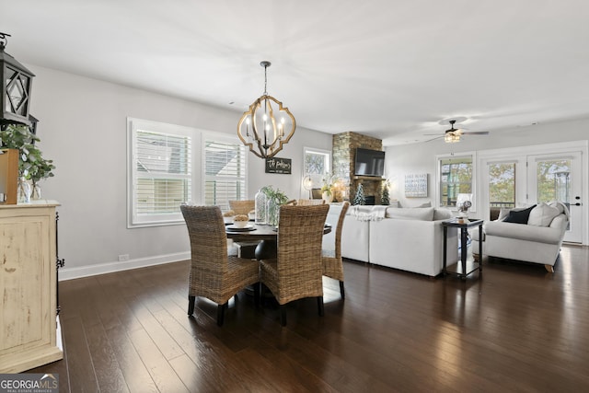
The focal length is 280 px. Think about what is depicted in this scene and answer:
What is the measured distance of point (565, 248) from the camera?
5770mm

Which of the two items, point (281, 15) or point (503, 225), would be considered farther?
point (503, 225)

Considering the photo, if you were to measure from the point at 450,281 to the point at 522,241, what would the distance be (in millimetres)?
1635

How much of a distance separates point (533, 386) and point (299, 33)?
3213mm

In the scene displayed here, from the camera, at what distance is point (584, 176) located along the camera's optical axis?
595 centimetres

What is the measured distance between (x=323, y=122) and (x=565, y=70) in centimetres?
389

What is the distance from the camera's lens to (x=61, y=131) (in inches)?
141

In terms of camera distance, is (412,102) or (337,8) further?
(412,102)

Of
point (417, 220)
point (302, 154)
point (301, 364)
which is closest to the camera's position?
point (301, 364)

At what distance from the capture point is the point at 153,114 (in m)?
4.37

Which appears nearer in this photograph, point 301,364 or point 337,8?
point 301,364

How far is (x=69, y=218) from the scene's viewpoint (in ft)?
12.0

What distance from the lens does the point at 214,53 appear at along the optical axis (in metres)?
3.14

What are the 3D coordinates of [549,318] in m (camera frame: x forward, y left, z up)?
(2.50, -2.29, -1.10)

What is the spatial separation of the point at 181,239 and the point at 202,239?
8.33 ft

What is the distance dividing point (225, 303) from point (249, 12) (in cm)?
251

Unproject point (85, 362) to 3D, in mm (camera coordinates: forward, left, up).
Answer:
(1883, 1410, -1116)

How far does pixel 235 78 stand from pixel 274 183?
2.66 meters

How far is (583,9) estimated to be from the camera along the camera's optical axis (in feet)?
7.68

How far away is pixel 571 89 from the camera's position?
4176 millimetres

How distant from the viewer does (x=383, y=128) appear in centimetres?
681

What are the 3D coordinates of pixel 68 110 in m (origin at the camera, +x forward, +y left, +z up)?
(3.64, 2.94, 1.12)

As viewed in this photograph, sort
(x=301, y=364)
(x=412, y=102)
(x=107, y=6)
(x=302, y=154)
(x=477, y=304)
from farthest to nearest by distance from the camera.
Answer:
(x=302, y=154) → (x=412, y=102) → (x=477, y=304) → (x=107, y=6) → (x=301, y=364)
